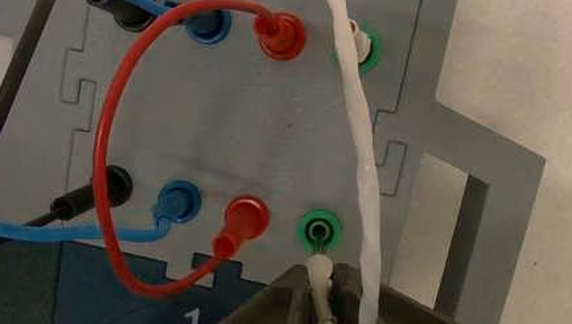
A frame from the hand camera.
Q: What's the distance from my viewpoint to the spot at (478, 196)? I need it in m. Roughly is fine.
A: Somewhere near 0.18 m.
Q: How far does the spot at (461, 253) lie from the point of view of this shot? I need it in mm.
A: About 183 mm.
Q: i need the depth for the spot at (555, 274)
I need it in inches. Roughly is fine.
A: Close to 10 in.
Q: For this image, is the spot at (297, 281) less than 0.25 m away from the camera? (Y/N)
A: Y.
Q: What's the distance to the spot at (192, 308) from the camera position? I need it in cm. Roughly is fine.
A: Depth: 19 cm.
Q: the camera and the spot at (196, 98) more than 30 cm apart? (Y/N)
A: N.
